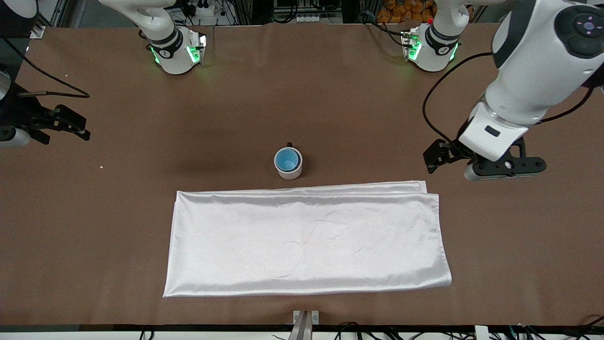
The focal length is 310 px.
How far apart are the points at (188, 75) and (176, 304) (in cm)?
86.7
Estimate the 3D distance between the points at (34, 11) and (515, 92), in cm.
70.0
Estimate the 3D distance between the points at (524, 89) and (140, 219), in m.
1.119
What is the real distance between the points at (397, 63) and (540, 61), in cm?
96.8
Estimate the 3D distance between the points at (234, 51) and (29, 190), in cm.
92.1
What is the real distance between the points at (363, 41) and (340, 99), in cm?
30.2
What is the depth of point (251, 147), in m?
1.163
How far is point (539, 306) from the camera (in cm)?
95.3
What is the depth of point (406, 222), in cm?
104.6
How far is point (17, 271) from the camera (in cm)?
102.6
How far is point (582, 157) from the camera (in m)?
1.129
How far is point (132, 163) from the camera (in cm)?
115.6
